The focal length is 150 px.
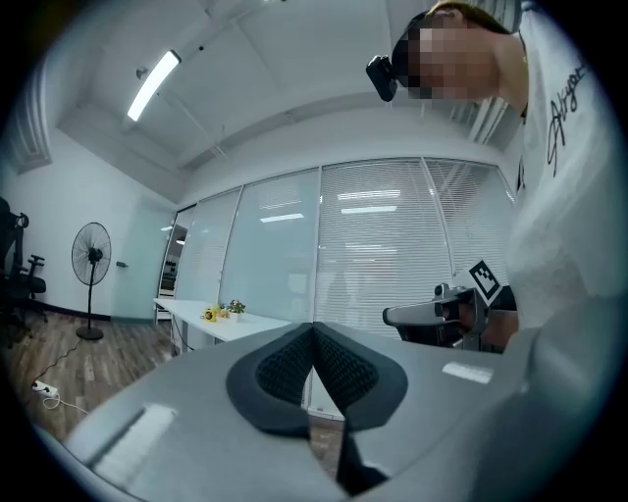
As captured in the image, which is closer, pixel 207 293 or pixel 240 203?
pixel 207 293

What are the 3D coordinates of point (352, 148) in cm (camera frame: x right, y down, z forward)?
(44.2, -116.5, 146.3)

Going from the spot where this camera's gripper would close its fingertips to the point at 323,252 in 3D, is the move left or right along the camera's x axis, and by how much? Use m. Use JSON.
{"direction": "right", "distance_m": 0.071}

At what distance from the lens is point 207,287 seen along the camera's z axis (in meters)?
1.523

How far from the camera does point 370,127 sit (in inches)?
58.74

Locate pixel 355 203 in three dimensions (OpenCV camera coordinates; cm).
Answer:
(37.7, -42.7, 127.8)

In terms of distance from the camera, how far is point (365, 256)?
3.698 ft

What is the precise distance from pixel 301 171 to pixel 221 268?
144.7 centimetres

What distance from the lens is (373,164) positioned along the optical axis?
1347 millimetres

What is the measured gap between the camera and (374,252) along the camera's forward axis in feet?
3.656

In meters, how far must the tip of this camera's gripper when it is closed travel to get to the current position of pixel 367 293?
1.050

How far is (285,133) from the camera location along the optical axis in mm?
1931

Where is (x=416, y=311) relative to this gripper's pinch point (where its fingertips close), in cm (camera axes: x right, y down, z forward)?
(12.4, 2.5, 5.0)

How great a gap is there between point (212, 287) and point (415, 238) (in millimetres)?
2107

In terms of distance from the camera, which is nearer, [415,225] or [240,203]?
[415,225]

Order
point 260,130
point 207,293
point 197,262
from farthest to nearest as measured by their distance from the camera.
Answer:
point 260,130
point 197,262
point 207,293

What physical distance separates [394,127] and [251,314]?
265.0cm

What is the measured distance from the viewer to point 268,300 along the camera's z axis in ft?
4.149

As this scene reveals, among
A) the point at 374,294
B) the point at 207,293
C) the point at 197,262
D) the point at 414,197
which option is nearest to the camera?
the point at 374,294

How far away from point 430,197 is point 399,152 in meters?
0.616

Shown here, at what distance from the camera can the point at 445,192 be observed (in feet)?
3.488

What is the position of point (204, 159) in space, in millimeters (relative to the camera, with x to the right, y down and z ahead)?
(-2373, -1986, 2477)

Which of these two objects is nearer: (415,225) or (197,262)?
(415,225)

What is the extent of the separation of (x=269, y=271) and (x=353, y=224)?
874mm

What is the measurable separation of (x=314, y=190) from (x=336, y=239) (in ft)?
1.959

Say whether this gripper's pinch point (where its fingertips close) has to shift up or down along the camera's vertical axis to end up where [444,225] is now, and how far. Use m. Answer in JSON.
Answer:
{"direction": "up", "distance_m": 0.259}

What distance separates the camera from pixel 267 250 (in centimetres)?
141.3
